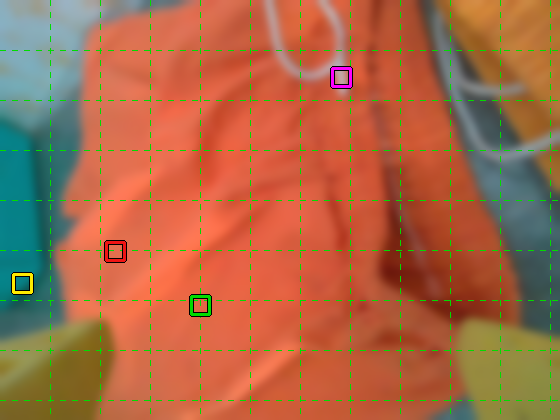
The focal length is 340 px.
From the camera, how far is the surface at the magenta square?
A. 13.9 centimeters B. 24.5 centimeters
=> B.
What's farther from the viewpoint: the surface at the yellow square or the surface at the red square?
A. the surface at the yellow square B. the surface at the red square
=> A.
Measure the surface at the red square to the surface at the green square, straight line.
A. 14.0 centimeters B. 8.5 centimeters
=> A.
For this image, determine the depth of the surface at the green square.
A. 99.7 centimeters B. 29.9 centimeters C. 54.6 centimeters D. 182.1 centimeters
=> B.
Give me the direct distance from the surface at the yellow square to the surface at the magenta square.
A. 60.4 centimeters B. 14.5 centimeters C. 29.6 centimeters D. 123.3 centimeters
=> A.
